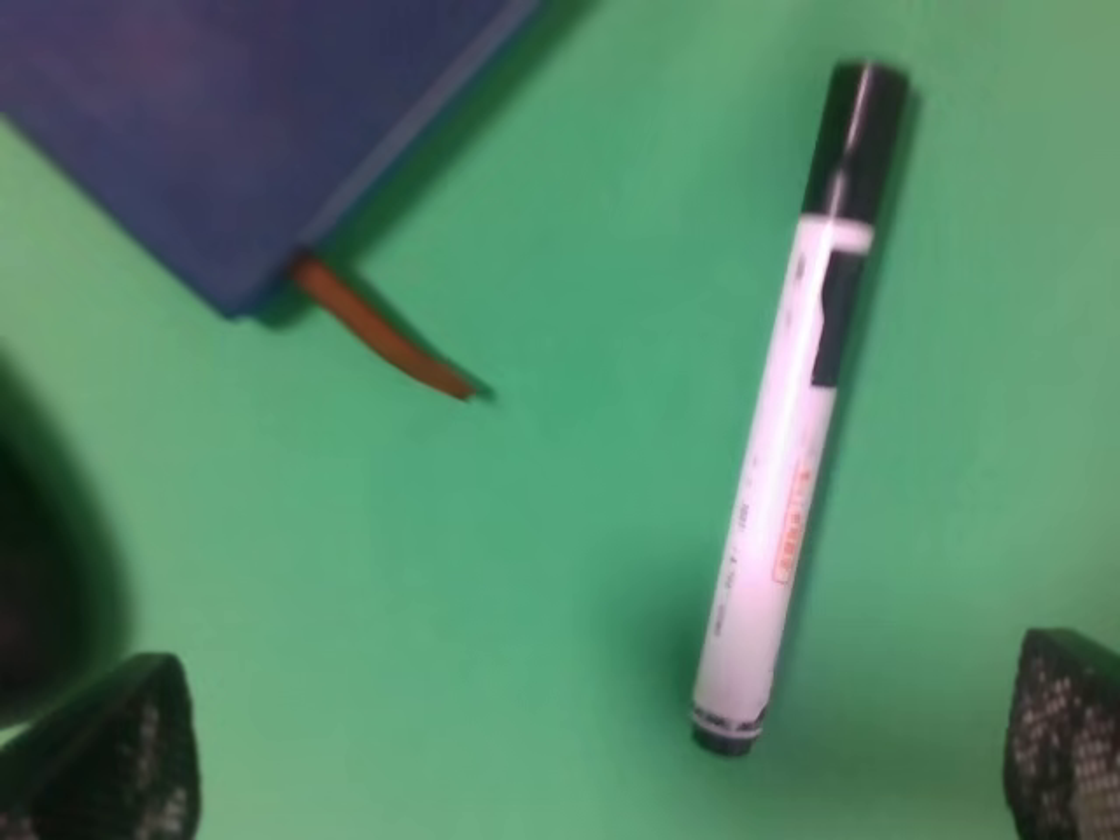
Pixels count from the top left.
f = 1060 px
Taking its longest dimension, the pen at column 788, row 422 measures about 15 centimetres.
distance from the notebook at column 228, row 123 to the ribbon bookmark at column 378, row 333 is roughly 5 centimetres
Looking through the camera, the pen at column 788, row 422 is about 22 centimetres away.
From where the picture was taken, the notebook at column 228, row 123 is about 22 centimetres away.
